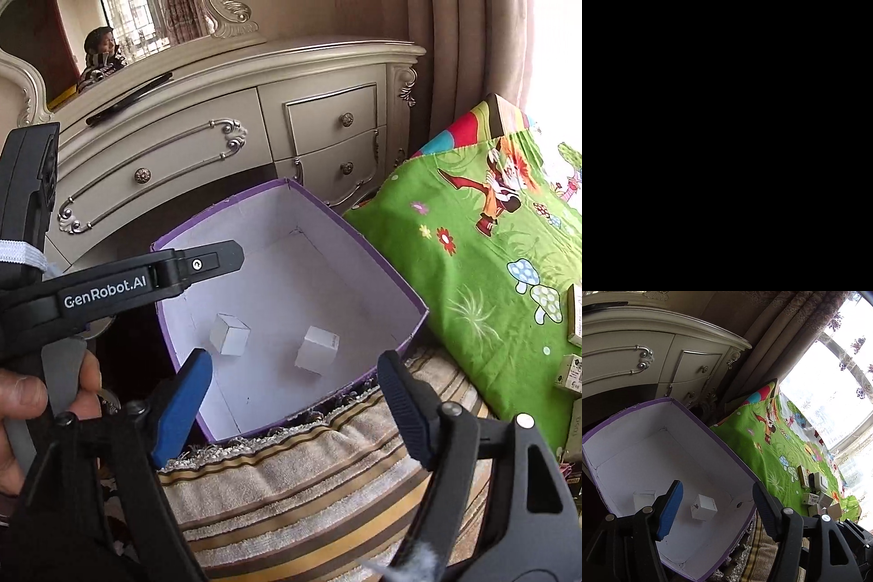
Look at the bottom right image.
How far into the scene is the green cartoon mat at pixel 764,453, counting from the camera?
36.8 centimetres.
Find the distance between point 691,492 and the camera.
30.5 centimetres.
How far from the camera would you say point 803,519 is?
6.5 centimetres.
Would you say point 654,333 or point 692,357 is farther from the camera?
Point 692,357.
